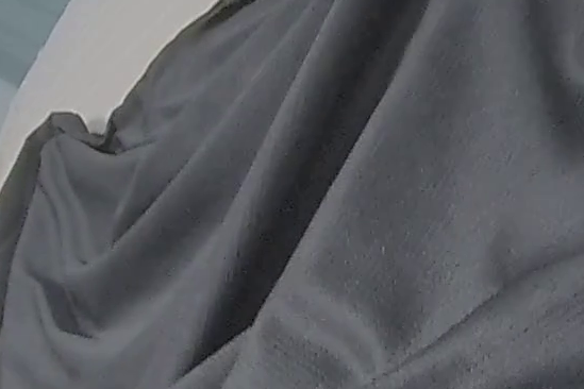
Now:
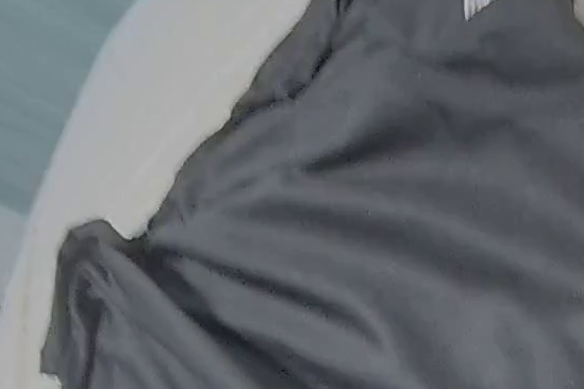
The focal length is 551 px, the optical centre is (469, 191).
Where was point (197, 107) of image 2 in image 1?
out of view
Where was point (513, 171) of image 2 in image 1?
out of view
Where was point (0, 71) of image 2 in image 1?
out of view
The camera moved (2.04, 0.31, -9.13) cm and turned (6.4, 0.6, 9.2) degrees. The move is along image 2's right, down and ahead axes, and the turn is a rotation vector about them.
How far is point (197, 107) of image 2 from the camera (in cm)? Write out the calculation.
Match in image 1: out of view, so can't triangulate
Estimated depth: about 47.4 cm
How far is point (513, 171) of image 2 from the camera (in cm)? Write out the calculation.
Match in image 1: out of view, so can't triangulate
Estimated depth: about 19.2 cm
